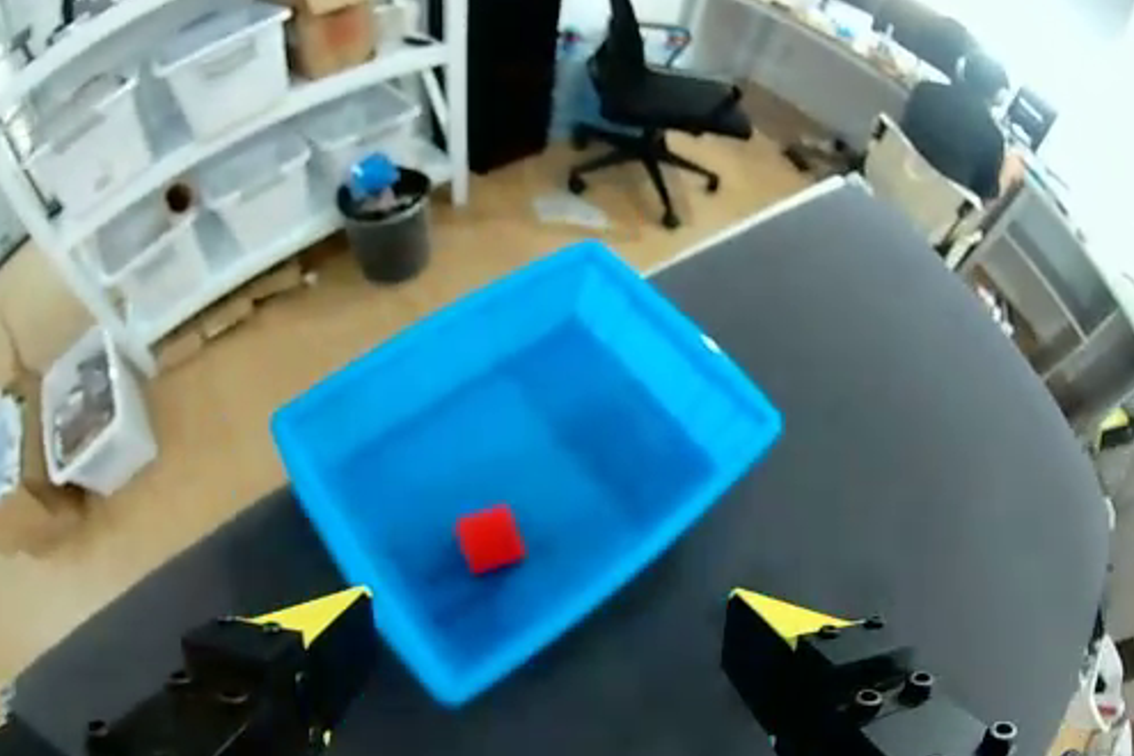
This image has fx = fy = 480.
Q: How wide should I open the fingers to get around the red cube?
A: approximately 3.1 cm
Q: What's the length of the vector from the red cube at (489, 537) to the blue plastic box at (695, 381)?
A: approximately 15.2 cm
